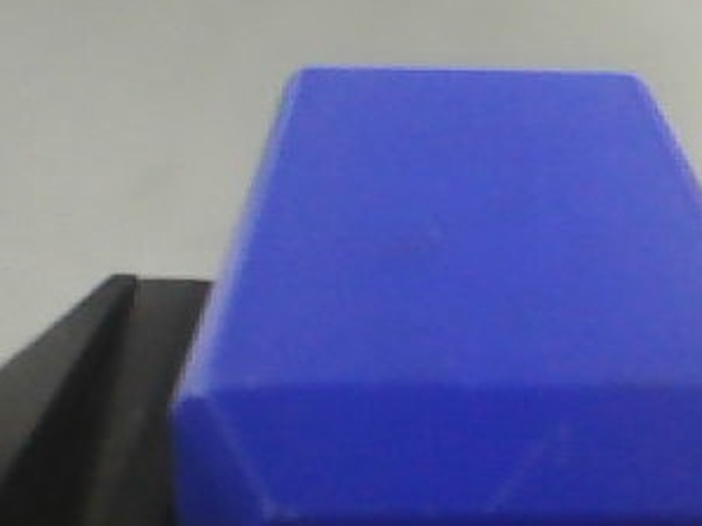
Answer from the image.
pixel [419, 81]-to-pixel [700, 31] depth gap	5.9 feet
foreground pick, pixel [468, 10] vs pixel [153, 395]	pixel [153, 395]
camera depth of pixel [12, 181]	5.9 feet
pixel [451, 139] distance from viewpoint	0.4 feet
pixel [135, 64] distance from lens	6.7 feet
